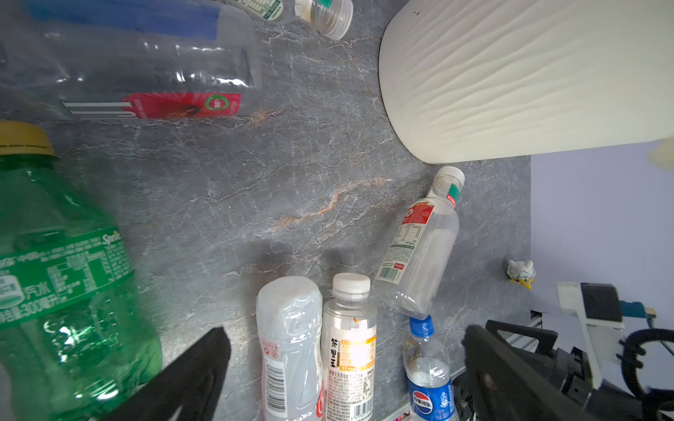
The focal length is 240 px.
**Moving the green bottle near (x=80, y=345) horizontally to reach the blue label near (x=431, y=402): right or left? Format: JSON**
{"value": "right"}

**Which side of the blue-capped bottle near (x=424, y=353) are the jaws on in the picture, left or right? Format: JSON**
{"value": "left"}

**Okay, so there's the blue-capped bottle near (x=424, y=353). Is the green bottle near (x=80, y=345) farther from the camera than that, or closer? Format: JSON**
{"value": "closer"}

**Tell me whether the blue label has to head closer to the camera or farther from the camera to reach the green bottle near (x=80, y=345). Format: JSON**
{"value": "closer"}

